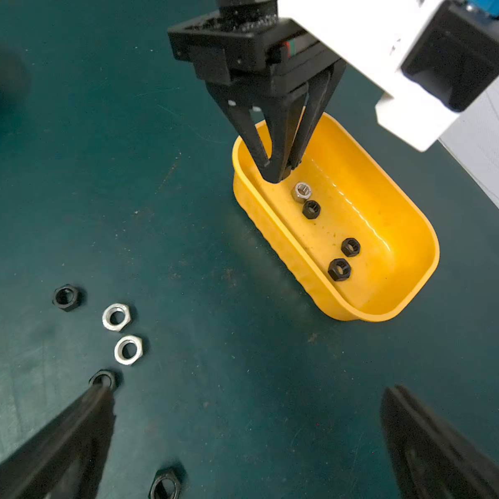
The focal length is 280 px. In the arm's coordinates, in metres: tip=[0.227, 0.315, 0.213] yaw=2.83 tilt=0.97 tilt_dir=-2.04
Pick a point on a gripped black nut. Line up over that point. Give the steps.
Gripped black nut: at (349, 246)
Spot straight below the gripper: (195, 404)
Error right in the picture: about 0.190 m
Error up in the picture: about 0.177 m
Picture right, in the arm's axes = (cos(yaw), sin(yaw)) = (cos(2.83), sin(2.83)) = (-0.952, 0.307)
Picture up, in the arm's axes = (-sin(yaw), cos(yaw)) = (-0.307, -0.952)
Move = error right * picture right + error up * picture up = 0.190 * (-0.952, 0.307) + 0.177 * (-0.307, -0.952) = (-0.235, -0.110) m
Goal = tip + move = (0.227, 0.315) + (-0.235, -0.110) = (-0.008, 0.205) m
Length of the move = sqrt((-0.235)^2 + (-0.110)^2) = 0.259 m
Lined up already (within 0.02 m)? 0.259 >= 0.02, so no
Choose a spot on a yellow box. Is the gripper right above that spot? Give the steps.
Yellow box: at (369, 210)
Spot straight below the gripper: (195, 404)
Error right in the picture: about 0.222 m
Error up in the picture: about 0.227 m
Picture right, in the arm's axes = (cos(yaw), sin(yaw)) = (cos(2.83), sin(2.83)) = (-0.952, 0.307)
Picture up, in the arm's axes = (-sin(yaw), cos(yaw)) = (-0.307, -0.952)
Move = error right * picture right + error up * picture up = 0.222 * (-0.952, 0.307) + 0.227 * (-0.307, -0.952) = (-0.281, -0.148) m
Goal = tip + move = (0.227, 0.315) + (-0.281, -0.148) = (-0.054, 0.167) m
Length of the move = sqrt((-0.281)^2 + (-0.148)^2) = 0.318 m
Lined up (within 0.02 m)? 0.318 >= 0.02, so no
